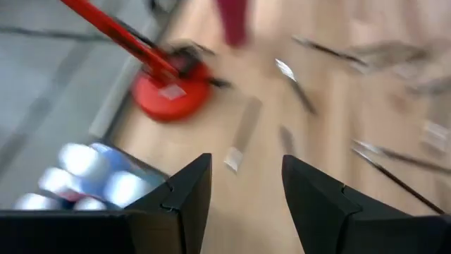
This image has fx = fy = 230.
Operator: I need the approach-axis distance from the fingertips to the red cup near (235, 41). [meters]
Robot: 0.404
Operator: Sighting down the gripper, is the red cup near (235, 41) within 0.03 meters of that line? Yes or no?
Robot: No.
